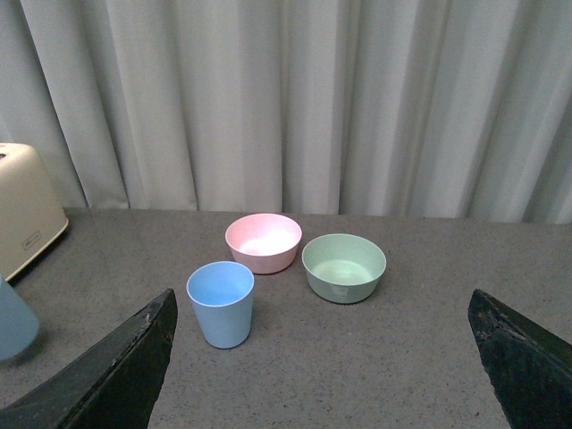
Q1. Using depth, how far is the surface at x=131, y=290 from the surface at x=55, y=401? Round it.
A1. 0.49 m.

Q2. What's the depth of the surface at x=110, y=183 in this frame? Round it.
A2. 0.68 m.

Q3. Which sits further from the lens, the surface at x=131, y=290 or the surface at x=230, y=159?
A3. The surface at x=230, y=159.

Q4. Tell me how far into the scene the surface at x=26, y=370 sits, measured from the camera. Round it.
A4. 0.40 m.

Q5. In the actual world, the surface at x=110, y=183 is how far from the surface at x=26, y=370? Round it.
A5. 0.37 m.

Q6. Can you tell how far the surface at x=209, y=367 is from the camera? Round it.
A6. 0.40 m.

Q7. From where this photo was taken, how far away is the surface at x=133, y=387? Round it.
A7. 0.08 m.

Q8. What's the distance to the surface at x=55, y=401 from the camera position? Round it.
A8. 0.06 m.

